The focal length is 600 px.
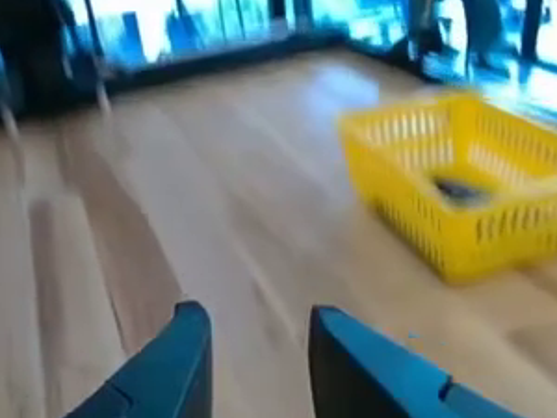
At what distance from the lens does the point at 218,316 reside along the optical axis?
0.340 m

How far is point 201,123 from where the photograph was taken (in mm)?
607

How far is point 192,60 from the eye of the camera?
0.742m

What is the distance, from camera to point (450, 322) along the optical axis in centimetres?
32.5

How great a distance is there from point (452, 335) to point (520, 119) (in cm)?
17.2

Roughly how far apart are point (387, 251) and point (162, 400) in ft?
1.080

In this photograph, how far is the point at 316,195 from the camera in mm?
458

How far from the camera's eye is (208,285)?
0.367 meters

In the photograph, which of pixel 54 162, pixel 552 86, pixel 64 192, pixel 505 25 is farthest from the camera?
pixel 505 25

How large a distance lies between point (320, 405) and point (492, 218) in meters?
0.252

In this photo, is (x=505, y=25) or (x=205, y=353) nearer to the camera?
(x=205, y=353)

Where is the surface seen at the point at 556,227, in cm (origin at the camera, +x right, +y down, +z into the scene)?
(15.1, 1.1, 34.9)

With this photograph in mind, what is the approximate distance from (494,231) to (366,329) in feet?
0.846

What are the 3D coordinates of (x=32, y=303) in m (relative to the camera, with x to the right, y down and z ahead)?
(-0.155, 0.059, 0.362)

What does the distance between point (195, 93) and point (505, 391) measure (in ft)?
1.652

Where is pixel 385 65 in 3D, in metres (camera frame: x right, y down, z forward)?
(0.119, -0.163, 0.710)

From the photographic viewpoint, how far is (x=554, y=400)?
27.5 centimetres

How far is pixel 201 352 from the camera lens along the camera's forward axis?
8.3 centimetres

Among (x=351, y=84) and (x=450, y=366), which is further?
(x=351, y=84)

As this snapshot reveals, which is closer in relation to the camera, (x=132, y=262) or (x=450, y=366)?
(x=450, y=366)

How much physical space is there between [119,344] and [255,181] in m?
0.202

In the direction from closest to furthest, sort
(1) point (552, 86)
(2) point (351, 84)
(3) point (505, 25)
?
(2) point (351, 84) → (1) point (552, 86) → (3) point (505, 25)

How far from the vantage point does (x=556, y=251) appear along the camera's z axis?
36.3 centimetres
